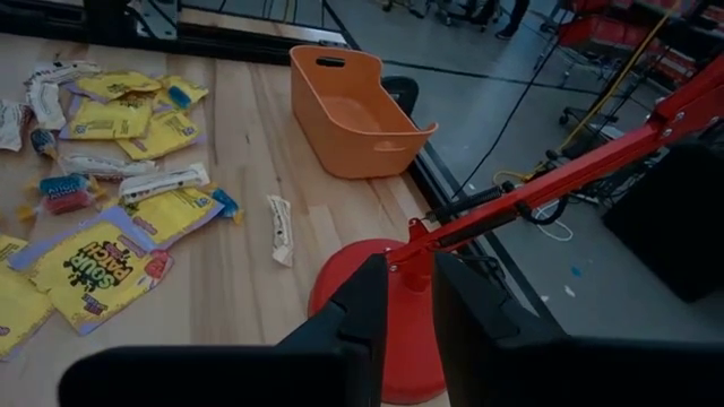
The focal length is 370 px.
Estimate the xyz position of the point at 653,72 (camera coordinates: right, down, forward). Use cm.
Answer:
(285.7, -131.6, 360.8)

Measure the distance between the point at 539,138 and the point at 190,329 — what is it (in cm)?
295.9

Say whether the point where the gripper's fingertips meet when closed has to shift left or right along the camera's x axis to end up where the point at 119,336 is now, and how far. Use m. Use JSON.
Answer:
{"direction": "left", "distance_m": 0.183}

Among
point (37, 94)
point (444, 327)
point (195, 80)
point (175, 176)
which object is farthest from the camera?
point (195, 80)

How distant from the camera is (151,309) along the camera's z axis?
27.5cm

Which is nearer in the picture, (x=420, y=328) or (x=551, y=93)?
(x=420, y=328)

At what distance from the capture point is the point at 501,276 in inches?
14.97

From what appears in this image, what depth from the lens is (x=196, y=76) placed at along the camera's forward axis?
0.517 metres

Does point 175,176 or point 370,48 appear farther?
point 370,48

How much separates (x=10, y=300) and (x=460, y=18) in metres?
5.010

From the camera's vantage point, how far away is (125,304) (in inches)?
10.62

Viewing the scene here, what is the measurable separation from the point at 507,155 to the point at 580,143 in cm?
79.3

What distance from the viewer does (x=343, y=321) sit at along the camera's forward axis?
6.6cm

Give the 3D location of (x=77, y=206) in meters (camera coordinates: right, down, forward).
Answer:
(-0.247, 0.001, 0.313)

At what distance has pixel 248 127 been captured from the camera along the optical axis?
1.543ft

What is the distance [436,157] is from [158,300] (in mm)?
2006

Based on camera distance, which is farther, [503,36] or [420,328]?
[503,36]

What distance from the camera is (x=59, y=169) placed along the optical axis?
0.340m

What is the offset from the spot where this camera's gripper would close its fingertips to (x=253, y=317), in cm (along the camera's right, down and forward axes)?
(-10.0, 7.1, 18.5)

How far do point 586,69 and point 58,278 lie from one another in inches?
191.04

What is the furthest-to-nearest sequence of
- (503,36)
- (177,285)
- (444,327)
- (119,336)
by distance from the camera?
(503,36), (177,285), (119,336), (444,327)

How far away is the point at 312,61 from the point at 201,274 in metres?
0.340

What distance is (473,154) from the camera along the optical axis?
7.662 feet

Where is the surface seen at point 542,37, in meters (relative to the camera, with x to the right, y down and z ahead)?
(2.467, -2.337, 5.077)

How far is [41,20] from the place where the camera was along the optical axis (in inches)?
18.54

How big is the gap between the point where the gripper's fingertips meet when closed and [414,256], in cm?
18.2

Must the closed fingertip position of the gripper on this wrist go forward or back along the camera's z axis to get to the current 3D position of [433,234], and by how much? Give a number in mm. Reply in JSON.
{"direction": "forward", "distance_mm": 173}
